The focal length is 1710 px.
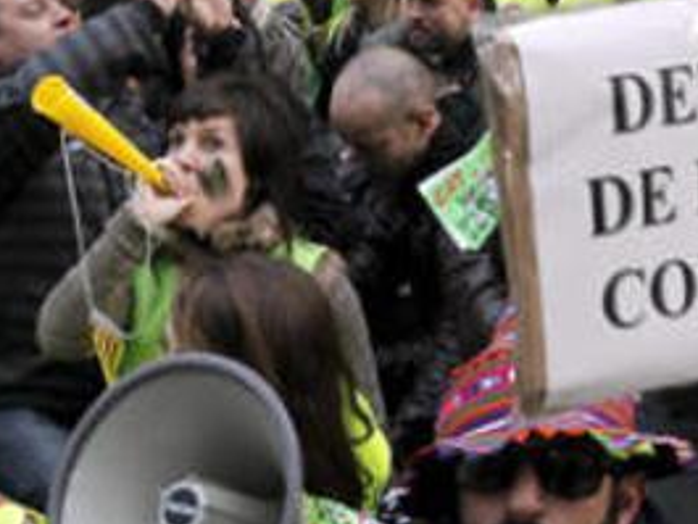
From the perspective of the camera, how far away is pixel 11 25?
4262 millimetres

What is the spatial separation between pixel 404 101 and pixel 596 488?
6.18 feet

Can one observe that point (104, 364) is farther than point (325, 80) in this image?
No

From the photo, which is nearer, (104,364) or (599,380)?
(599,380)

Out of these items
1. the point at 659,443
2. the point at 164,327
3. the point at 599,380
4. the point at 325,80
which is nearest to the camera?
the point at 599,380

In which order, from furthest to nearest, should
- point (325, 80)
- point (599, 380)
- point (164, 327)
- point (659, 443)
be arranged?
point (325, 80), point (164, 327), point (659, 443), point (599, 380)

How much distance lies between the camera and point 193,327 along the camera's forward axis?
295 cm

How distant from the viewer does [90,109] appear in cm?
350

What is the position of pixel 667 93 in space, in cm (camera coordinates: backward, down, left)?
(-175, -17, -32)

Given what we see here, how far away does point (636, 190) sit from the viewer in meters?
1.74

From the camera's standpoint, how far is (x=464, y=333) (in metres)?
3.81

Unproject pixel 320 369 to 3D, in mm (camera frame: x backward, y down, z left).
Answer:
(-2993, 189, 52)

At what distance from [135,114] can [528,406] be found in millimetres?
2566

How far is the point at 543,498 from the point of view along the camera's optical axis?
7.16ft

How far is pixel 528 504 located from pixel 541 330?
0.56 m

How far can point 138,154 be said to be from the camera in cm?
342

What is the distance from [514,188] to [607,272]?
130 millimetres

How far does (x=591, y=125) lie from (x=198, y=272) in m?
1.54

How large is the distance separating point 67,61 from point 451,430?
1.79 m

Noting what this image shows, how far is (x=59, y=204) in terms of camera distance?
12.6ft

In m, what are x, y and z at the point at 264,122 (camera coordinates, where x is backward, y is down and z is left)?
(-3.53, -0.29, 0.18)

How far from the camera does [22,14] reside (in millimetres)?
4267

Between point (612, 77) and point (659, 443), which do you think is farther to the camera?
point (659, 443)
